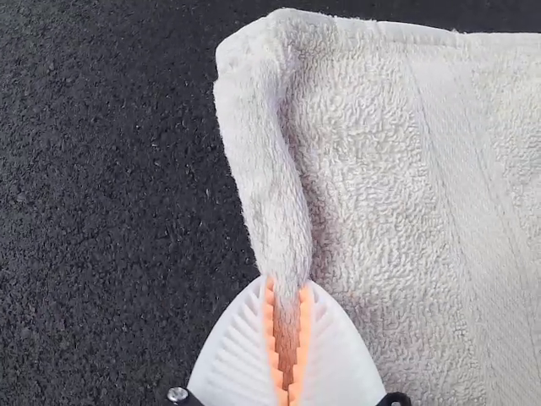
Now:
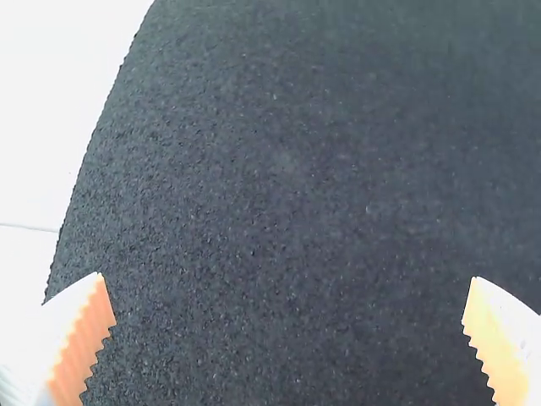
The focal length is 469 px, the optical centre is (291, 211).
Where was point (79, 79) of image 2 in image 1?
out of view
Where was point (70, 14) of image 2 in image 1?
out of view
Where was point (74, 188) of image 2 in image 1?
out of view
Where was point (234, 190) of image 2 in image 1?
out of view
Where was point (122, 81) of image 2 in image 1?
out of view
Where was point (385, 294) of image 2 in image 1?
out of view
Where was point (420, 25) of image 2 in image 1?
out of view
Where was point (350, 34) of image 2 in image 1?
out of view
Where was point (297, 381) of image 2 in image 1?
out of view
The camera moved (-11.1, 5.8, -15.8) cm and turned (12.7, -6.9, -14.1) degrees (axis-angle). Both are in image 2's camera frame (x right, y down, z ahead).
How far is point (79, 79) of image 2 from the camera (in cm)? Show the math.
Match in image 1: out of view, so can't triangulate
Depth ~ 30.9 cm
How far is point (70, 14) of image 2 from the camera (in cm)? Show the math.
Match in image 1: out of view, so can't triangulate
Depth ~ 35.6 cm
